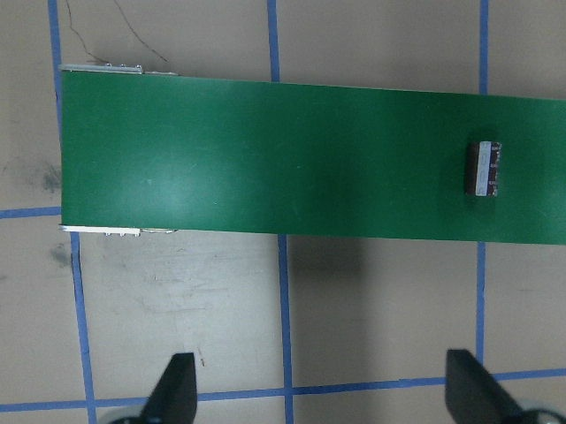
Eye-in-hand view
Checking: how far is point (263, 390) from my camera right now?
506 mm
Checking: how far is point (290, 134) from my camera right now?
411 mm
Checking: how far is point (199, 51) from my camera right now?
462 mm
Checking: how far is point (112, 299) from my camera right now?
486 mm
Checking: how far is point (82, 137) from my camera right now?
398 mm
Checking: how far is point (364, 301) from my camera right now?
501 mm
